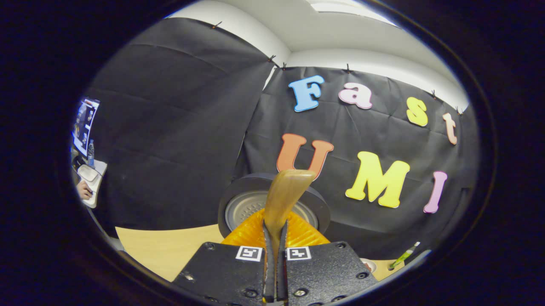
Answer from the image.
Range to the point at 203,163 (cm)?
82.5
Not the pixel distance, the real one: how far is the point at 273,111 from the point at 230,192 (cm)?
84.3
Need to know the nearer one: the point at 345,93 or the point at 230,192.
point at 230,192
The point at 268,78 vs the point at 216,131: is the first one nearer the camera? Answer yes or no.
no
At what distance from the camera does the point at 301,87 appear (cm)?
90.1
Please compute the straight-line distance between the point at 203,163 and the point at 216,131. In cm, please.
26.0
